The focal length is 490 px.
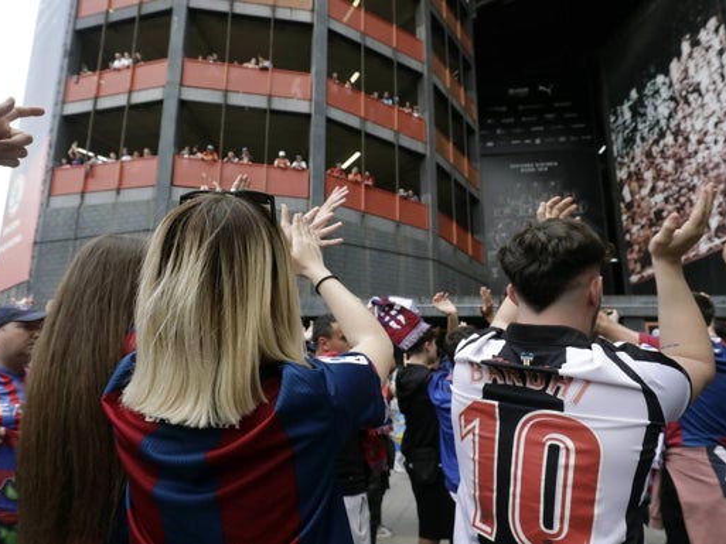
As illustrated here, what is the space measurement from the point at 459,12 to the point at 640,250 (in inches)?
613

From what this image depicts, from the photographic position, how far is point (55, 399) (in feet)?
4.75

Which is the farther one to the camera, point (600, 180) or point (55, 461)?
point (600, 180)

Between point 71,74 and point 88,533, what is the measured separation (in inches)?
770

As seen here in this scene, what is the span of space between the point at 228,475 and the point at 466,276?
763 inches

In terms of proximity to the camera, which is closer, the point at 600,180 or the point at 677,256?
the point at 677,256

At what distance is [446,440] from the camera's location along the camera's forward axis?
14.0 feet

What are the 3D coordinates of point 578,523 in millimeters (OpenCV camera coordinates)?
(670, 785, 1526)

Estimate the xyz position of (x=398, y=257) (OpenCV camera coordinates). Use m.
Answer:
(1.23, -0.49, 16.97)

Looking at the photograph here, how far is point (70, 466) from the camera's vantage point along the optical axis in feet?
4.61

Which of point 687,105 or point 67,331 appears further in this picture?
point 687,105

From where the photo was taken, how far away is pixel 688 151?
858 inches

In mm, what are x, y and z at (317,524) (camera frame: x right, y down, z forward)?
(-117, 653, 1254)

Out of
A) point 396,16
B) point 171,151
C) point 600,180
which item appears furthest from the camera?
point 600,180

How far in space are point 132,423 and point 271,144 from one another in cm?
1851

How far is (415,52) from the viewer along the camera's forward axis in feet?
65.0

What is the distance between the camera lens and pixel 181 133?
17.2 meters

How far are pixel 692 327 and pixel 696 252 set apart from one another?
2313cm

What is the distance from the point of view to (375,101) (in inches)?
714

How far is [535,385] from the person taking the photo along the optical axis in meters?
1.67

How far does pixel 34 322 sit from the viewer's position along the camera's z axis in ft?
8.75

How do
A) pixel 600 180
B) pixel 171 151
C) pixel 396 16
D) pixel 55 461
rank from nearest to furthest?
pixel 55 461 < pixel 171 151 < pixel 396 16 < pixel 600 180

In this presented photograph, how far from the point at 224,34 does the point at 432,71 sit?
8298 mm
